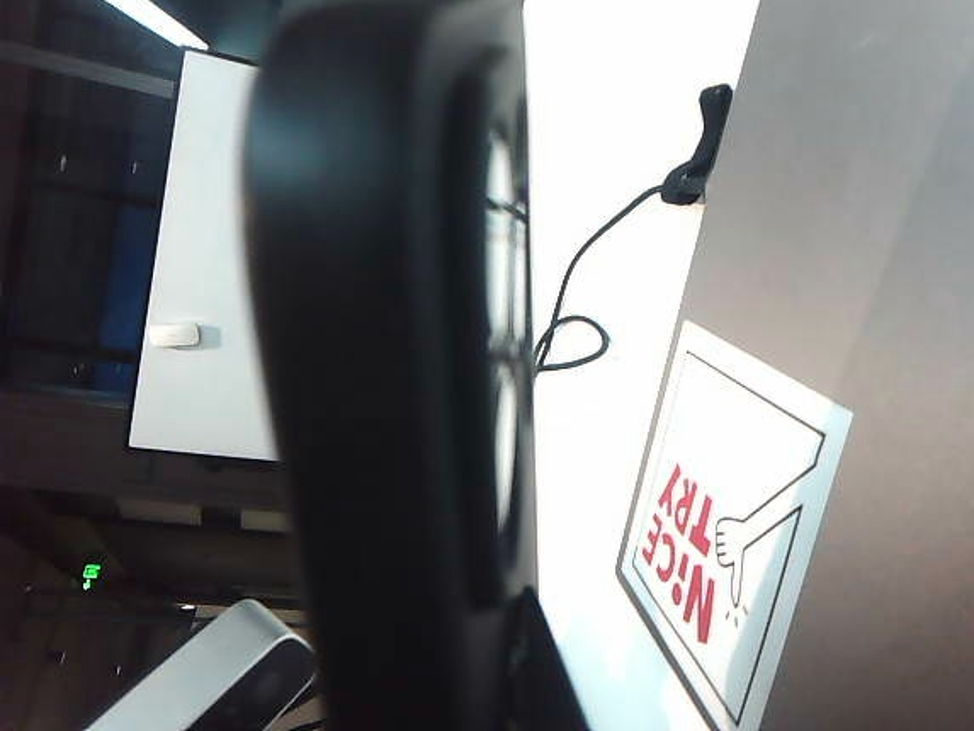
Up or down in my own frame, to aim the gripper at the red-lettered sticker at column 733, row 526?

It's down in the gripper's frame.

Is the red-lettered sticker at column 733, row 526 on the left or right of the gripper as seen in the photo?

Confirmed: right.

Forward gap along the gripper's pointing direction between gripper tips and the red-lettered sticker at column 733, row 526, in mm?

It's 87 millimeters.

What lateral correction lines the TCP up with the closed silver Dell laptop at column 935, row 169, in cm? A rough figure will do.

About 9 centimeters right, I think.

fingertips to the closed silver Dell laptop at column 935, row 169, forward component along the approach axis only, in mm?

Still 92 millimeters.

